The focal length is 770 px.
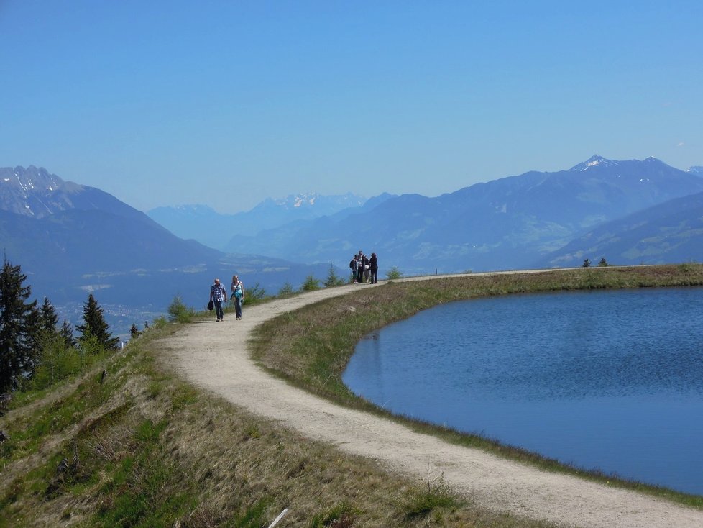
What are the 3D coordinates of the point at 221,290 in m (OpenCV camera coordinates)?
(-7.63, 1.58, 45.31)

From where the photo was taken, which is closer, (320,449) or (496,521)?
(496,521)

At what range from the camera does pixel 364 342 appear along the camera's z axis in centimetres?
4650

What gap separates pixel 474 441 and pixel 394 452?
278cm

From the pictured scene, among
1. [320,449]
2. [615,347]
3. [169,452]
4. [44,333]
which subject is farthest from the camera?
[44,333]

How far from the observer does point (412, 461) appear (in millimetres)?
19109

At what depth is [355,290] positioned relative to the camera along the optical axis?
6206 centimetres

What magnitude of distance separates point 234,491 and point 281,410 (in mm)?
4828

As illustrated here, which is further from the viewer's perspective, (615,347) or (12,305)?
(12,305)

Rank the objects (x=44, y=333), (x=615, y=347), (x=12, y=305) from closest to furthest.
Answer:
(x=615, y=347) → (x=44, y=333) → (x=12, y=305)

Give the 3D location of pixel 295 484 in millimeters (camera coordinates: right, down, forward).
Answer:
(-1360, 5379, 18906)

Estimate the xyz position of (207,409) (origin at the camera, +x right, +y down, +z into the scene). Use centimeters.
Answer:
(-467, 472, 2511)

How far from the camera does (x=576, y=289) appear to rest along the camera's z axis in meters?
66.9

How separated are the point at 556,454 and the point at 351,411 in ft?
21.5

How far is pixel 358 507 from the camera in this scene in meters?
17.0

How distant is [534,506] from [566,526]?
1.15 m

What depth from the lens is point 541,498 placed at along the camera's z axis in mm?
16188

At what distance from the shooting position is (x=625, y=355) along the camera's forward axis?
37.4 metres

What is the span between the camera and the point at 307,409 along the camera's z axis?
982 inches

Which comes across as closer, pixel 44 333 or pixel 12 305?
pixel 44 333

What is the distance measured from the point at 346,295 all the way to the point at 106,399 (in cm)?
2834

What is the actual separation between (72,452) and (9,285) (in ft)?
153

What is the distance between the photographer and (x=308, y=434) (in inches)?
857
